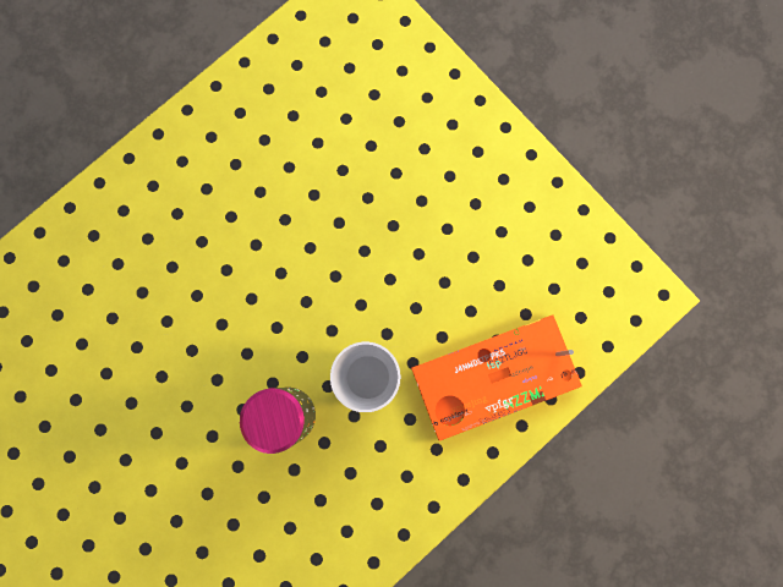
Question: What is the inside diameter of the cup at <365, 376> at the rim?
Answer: around 70 millimeters

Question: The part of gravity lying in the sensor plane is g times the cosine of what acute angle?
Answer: around 83°

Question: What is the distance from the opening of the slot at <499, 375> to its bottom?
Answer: around 6 millimeters

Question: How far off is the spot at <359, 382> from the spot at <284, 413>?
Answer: around 140 millimeters

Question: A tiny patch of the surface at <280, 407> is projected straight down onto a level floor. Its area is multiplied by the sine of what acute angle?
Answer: around 90°

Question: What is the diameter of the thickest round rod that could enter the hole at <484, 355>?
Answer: around 16 millimeters

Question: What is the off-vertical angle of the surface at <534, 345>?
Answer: around 90°

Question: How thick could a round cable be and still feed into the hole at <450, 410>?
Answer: around 35 millimeters

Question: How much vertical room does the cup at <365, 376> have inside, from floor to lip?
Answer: around 86 millimeters

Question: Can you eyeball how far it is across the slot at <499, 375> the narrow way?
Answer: around 11 millimeters

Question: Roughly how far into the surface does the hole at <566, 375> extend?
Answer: around 5 millimeters

